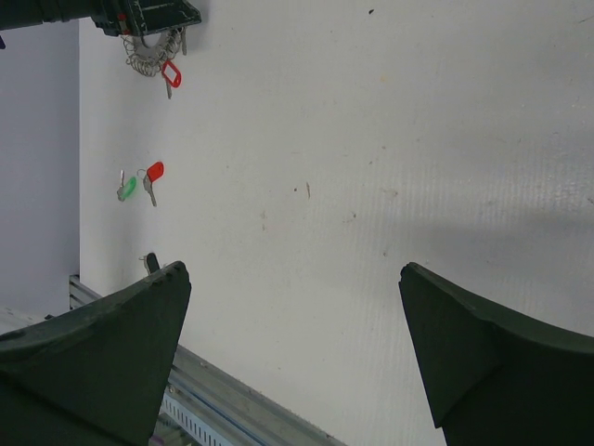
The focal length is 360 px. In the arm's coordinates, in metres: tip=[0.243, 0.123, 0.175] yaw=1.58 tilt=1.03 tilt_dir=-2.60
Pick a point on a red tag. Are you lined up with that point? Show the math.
Red tag: pixel (172, 74)
Going straight down, the gripper lands at: (436, 240)
Gap right in the picture ~ -0.365 m
Gap up in the picture ~ 0.208 m
Picture right, in the arm's axes = (cos(yaw), sin(yaw)) = (cos(1.58), sin(1.58)) = (-0.009, 1.000)
Picture up, in the arm's axes = (-sin(yaw), cos(yaw)) = (-1.000, -0.009)
Move = gap right * picture right + gap up * picture up = -0.365 * (-0.009, 1.000) + 0.208 * (-1.000, -0.009) = (-0.205, -0.367) m
Target = tip + move = (0.243, 0.123) + (-0.205, -0.367) = (0.038, -0.244) m
Distance to move = sqrt((-0.205)**2 + (-0.367)**2) = 0.420 m
Lined up (within 0.02 m)? 0.420 >= 0.02, so no
